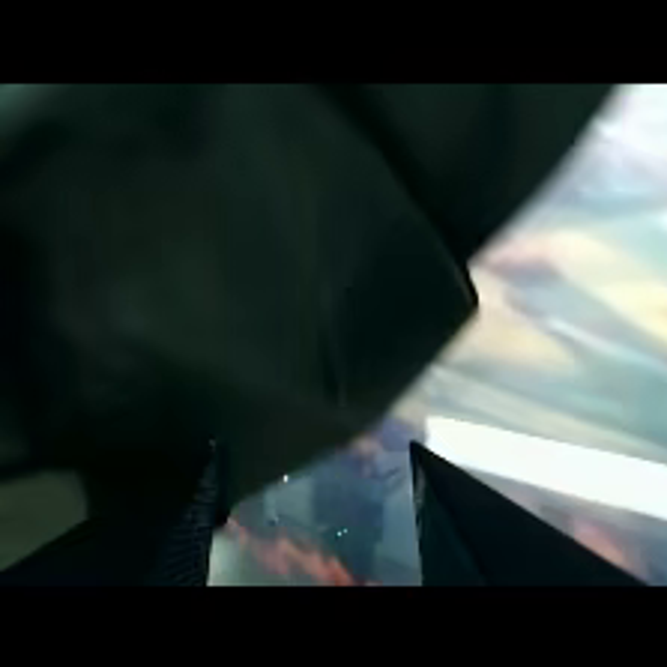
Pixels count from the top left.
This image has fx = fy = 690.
**Question:** Camera-to-spot at pixel (x=611, y=231) range? Reply in plain English.
**Answer:** Its depth is about 6.7 inches.

**Question:** From where this photo was taken, how far away is the spot at pixel (x=408, y=399)? Reply in plain English.
**Answer:** Close to 8.7 inches.

**Question:** How much distance separates the camera from the spot at pixel (x=557, y=309)? Reply in plain English.
**Answer:** Roughly 7.1 inches.

**Question:** Find the distance between the spot at pixel (x=527, y=219) and the camera. Reply in plain English.
**Answer:** The depth is 7.2 inches.

**Question:** how far is the spot at pixel (x=557, y=309) from the spot at pixel (x=61, y=554) in real life
Reply in plain English.
**Answer:** My estimate is 5.2 inches.

